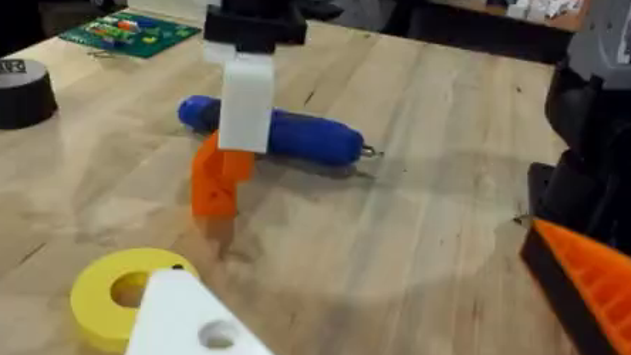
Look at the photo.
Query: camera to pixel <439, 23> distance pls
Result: Roughly 1861 millimeters.
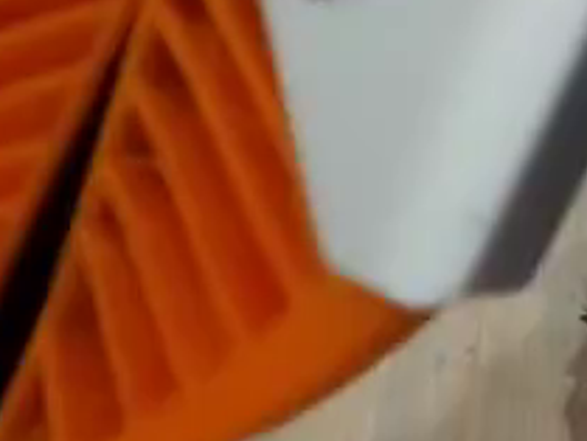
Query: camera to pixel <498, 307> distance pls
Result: Roughly 522 millimeters.
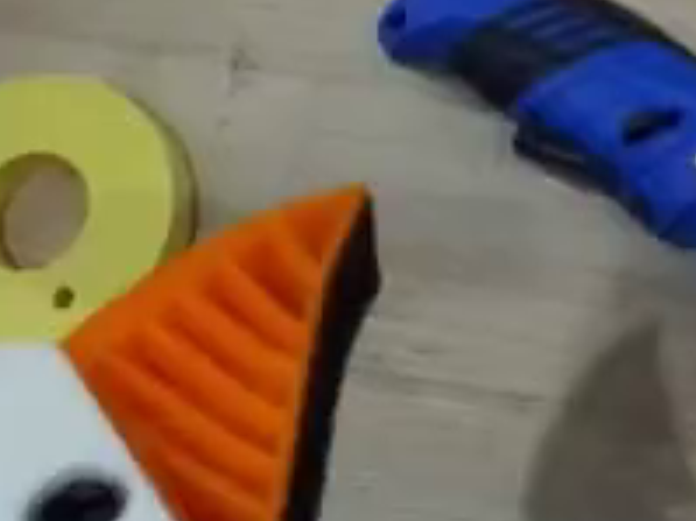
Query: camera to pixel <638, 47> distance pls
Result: Roughly 360 millimeters.
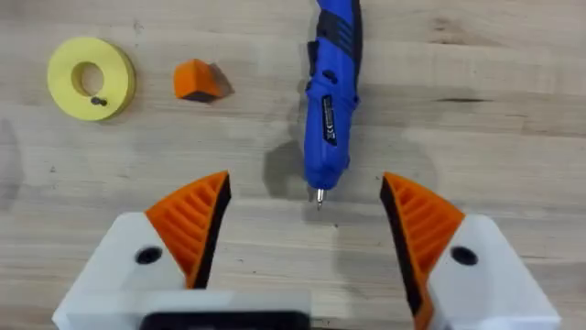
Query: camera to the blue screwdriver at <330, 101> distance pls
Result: Roughly 328 millimeters.
